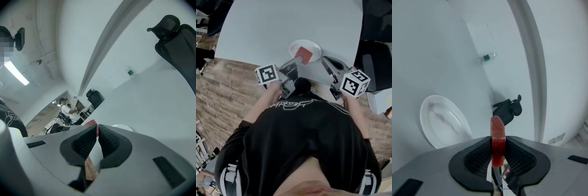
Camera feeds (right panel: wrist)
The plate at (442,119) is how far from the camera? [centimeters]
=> 14.2 cm
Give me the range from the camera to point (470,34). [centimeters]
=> 69.1 cm
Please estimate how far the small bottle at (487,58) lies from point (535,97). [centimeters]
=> 89.5 cm
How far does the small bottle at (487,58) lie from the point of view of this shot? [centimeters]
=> 78.0 cm
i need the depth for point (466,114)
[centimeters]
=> 25.7 cm
